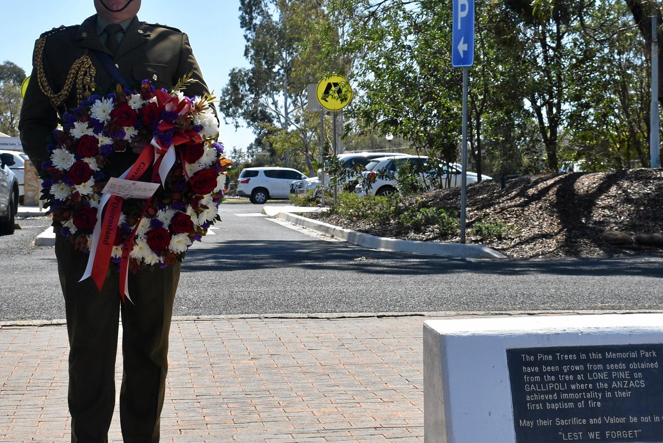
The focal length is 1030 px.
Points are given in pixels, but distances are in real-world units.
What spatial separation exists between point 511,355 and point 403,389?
1.91 metres

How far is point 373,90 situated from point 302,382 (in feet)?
50.1

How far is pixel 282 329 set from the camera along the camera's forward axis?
7.63 metres

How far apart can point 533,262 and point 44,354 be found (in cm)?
779

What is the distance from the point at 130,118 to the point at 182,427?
189 cm

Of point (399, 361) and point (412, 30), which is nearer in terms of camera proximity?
point (399, 361)

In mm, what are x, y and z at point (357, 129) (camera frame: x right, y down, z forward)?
(622, -2174, 24312)

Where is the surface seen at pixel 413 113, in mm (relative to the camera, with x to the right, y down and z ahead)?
(1637, -2154, 20446)

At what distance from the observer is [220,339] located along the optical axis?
7212 millimetres

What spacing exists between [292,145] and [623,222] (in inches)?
1509

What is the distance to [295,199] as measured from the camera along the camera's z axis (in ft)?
113

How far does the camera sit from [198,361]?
6516 mm

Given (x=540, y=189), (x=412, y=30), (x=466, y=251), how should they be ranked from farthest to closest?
(x=412, y=30) → (x=540, y=189) → (x=466, y=251)

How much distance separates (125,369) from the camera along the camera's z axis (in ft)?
13.8

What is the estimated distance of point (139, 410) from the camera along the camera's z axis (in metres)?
4.12

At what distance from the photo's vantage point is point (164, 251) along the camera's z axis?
3843 mm

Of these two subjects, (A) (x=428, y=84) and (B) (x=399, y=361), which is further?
(A) (x=428, y=84)

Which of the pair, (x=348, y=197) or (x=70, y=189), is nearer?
(x=70, y=189)

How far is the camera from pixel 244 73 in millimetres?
61672

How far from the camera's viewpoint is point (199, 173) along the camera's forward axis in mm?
3875

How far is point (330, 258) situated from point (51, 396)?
7983mm

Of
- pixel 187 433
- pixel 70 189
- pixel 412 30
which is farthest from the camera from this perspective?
pixel 412 30

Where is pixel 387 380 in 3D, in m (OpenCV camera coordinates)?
(0.32, 0.92, 6.00)
